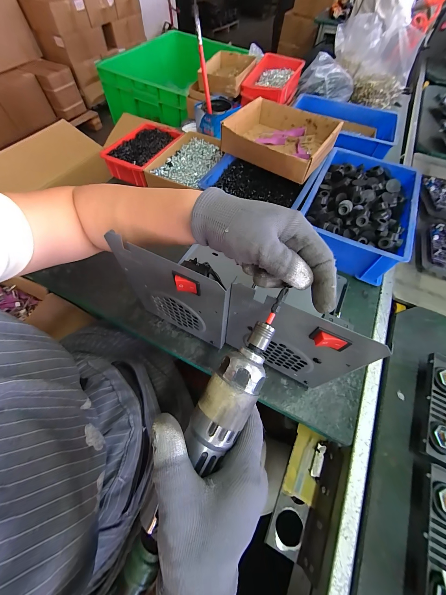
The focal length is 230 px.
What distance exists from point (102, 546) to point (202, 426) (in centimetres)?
28.5

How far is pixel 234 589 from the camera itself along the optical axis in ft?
0.51

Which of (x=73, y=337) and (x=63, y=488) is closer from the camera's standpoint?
(x=63, y=488)

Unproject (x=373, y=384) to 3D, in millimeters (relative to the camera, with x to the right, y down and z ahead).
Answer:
(240, 139, 361)

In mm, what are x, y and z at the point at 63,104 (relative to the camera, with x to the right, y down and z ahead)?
(-1312, -1592, 1863)

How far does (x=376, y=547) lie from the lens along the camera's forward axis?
0.26m

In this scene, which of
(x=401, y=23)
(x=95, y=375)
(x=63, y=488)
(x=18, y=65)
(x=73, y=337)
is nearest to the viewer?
(x=63, y=488)

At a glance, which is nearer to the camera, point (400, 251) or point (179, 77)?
point (400, 251)

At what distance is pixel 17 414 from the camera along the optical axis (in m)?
0.20

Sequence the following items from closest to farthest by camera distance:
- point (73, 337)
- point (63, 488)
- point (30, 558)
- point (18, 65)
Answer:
point (30, 558)
point (63, 488)
point (73, 337)
point (18, 65)

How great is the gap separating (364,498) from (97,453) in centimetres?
33.3

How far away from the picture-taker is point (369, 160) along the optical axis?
53.9 centimetres

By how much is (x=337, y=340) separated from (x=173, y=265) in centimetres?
16.9

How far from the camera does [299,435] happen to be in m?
0.39

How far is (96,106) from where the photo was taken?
6.897ft

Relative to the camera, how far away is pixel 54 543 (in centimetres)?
17.6

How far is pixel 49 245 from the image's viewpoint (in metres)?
0.27

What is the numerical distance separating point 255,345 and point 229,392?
42 mm

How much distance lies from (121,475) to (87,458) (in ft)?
0.34

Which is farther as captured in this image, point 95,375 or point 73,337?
point 73,337

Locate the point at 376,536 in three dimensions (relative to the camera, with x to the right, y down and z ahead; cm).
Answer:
(18.2, 28.2, 26.8)

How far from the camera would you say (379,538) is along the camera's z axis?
26.7 centimetres

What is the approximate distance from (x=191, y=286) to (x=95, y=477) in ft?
0.73
